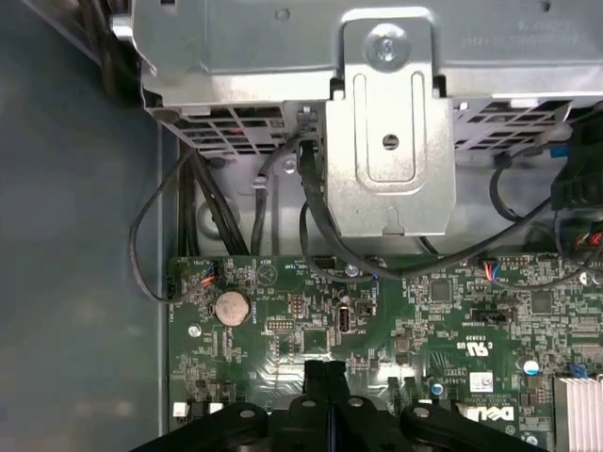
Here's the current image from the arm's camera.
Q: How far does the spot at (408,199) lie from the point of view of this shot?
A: About 14.0 centimeters.
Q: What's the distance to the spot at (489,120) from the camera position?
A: About 17.1 centimeters.
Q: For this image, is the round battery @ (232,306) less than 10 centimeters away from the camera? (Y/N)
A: N.
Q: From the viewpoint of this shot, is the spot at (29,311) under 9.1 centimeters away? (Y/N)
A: N.
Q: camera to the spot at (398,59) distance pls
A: About 14.2 centimeters.
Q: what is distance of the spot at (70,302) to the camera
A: About 13.9 centimeters.
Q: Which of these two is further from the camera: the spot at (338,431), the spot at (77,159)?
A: The spot at (77,159).
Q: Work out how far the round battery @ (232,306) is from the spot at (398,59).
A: About 15.3 centimeters.
